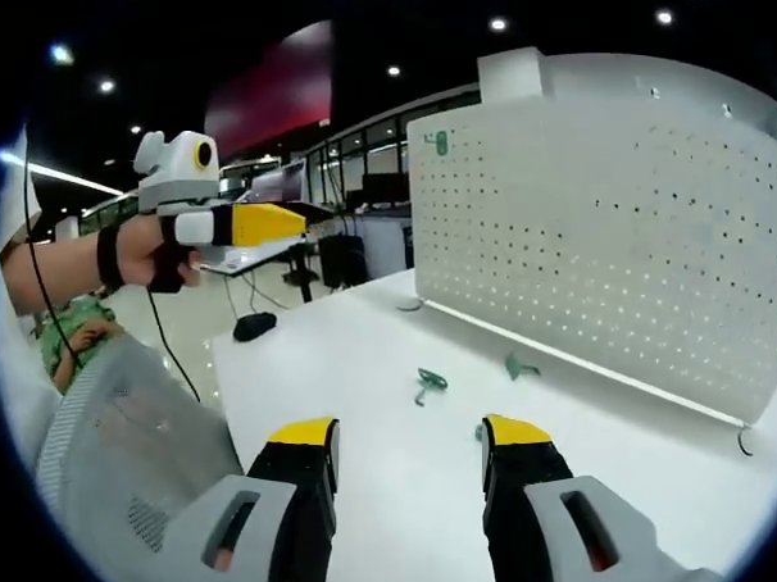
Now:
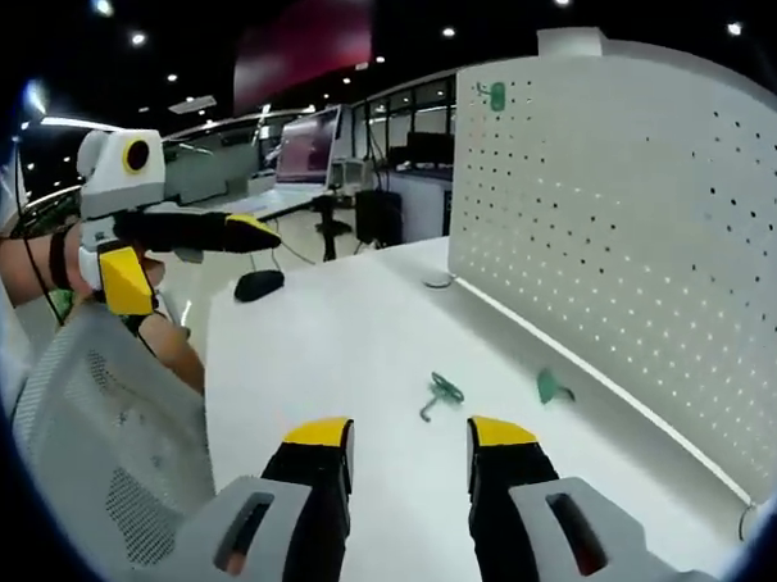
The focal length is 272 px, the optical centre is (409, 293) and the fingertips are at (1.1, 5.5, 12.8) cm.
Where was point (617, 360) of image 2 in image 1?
[583, 341]
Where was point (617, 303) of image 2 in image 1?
[575, 295]
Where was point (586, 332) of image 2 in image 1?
[554, 325]
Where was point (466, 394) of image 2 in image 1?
[448, 381]
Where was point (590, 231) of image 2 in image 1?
[540, 242]
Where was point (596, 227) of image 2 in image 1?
[546, 238]
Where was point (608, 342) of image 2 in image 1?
[574, 329]
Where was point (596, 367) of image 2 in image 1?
[563, 350]
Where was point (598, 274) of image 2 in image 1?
[551, 276]
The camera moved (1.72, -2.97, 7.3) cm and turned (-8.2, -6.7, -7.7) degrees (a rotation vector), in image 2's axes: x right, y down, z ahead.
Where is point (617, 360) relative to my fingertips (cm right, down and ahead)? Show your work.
Same point in image 1: (583, 341)
Lens distortion: too large to triangulate
Depth by eye ≈ 24.4 cm
Right of the camera ≈ 24.5 cm
Down from the camera ≈ 7.9 cm
From the fingertips = (right, down, depth) - fingertips = (24.5, 7.9, 24.4) - (1.1, 5.5, 12.8) = (23.4, 2.4, 11.6) cm
Would closing now pinch that exact spot? no
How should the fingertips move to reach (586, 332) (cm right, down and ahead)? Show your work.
Same point in image 1: (554, 325)
Lens distortion: too large to triangulate
Depth by eye ≈ 27.9 cm
Right of the camera ≈ 21.6 cm
Down from the camera ≈ 4.8 cm
From the fingertips = (right, down, depth) - fingertips = (21.6, 4.8, 27.9) - (1.1, 5.5, 12.8) = (20.5, -0.7, 15.1) cm
Would closing now pinch that exact spot? no
